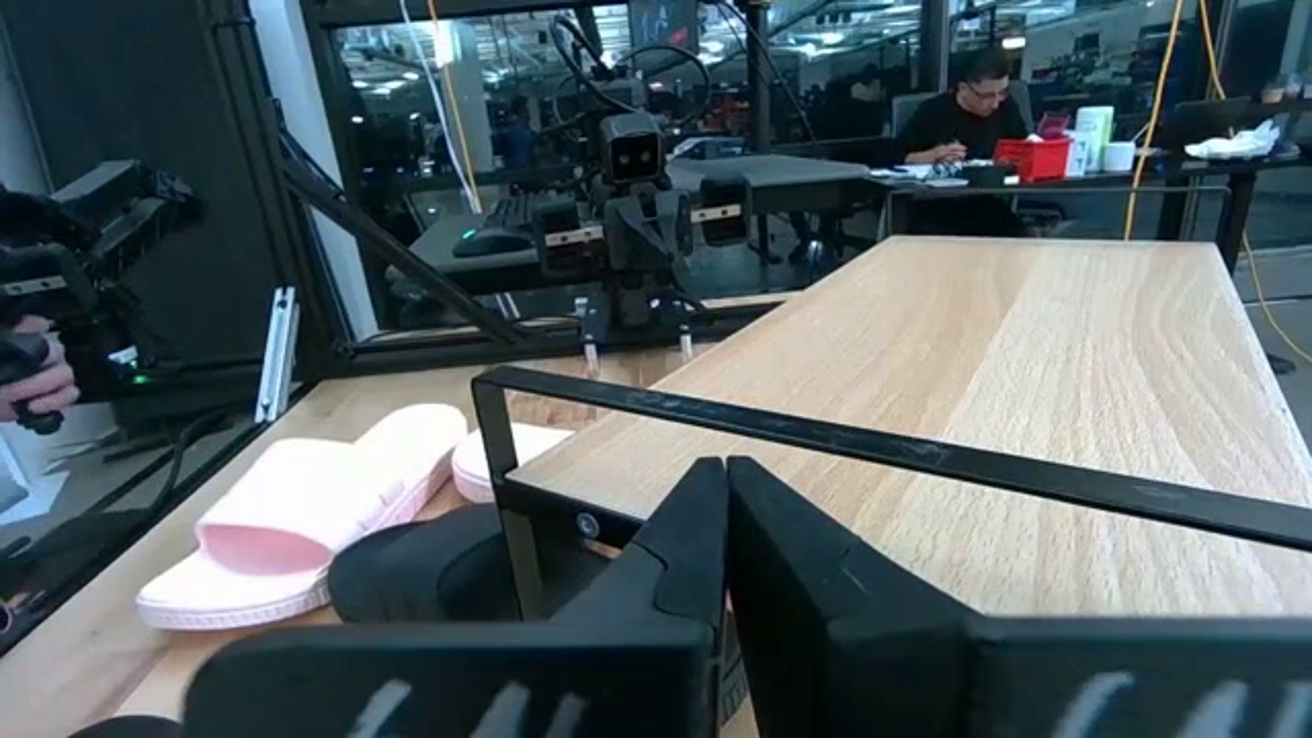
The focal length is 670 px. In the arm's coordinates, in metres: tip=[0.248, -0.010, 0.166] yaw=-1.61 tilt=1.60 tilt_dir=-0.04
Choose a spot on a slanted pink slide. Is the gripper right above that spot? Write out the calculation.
Slanted pink slide: pixel (324, 490)
Going straight down, the gripper lands at: (743, 714)
Offset right in the picture ~ -0.227 m
Offset up in the picture ~ 0.254 m
Picture right, in the arm's axes = (cos(yaw), sin(yaw)) = (cos(-1.61), sin(-1.61)) = (-0.039, -0.999)
Picture up, in the arm's axes = (-sin(yaw), cos(yaw)) = (0.999, -0.039)
Move = offset right * picture right + offset up * picture up = -0.227 * (-0.039, -0.999) + 0.254 * (0.999, -0.039) = (0.263, 0.217) m
Goal = tip + move = (0.248, -0.010) + (0.263, 0.217) = (0.511, 0.207) m
Distance to move = sqrt(0.263**2 + 0.217**2) = 0.341 m
Lined up (within 0.02 m)? 0.341 >= 0.02, so no
